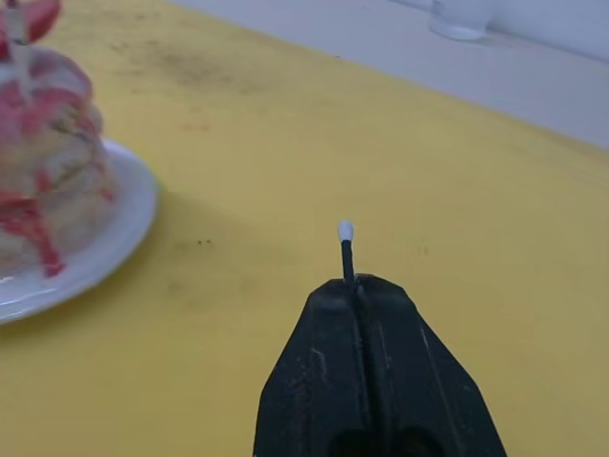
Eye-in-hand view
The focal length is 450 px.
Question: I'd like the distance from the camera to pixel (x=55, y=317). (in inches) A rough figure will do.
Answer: 6 in

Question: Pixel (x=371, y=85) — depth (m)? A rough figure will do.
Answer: 0.34 m

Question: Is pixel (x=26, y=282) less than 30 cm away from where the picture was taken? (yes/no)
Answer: yes

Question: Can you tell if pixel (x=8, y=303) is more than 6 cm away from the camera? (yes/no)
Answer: yes

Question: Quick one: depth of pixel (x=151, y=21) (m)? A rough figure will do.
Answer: 0.39 m

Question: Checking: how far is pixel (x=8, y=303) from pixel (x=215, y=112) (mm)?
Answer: 170 mm

